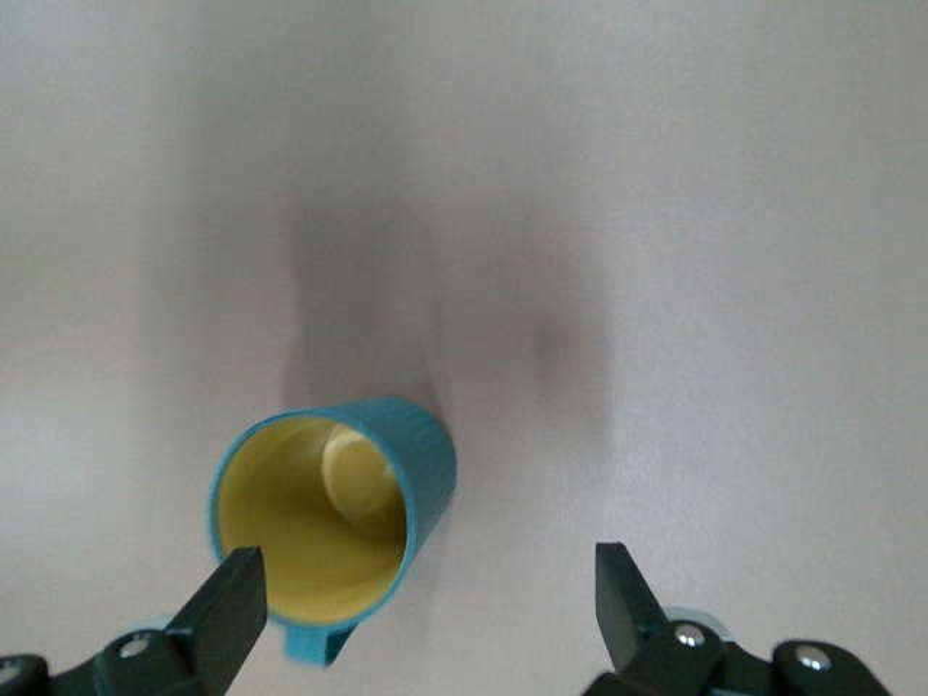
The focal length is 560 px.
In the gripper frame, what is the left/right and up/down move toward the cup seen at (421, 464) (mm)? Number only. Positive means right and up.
(-8, 5)

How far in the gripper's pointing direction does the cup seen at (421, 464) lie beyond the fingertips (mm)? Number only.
69

